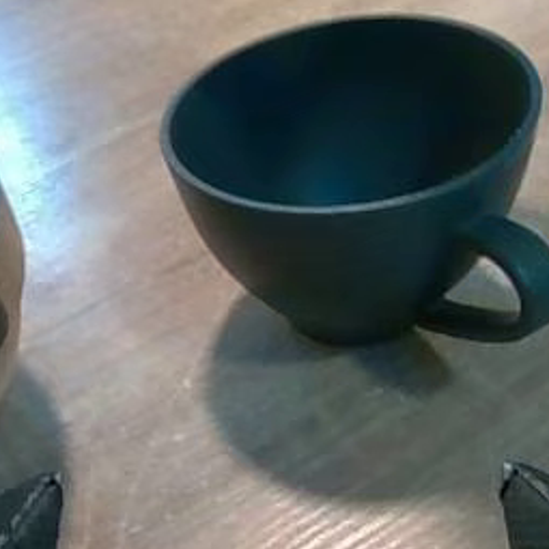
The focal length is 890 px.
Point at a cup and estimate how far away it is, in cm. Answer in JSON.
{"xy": [349, 153], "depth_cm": 27.8}
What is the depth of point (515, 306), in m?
0.263
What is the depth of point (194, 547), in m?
0.226
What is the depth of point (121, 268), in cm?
31.1
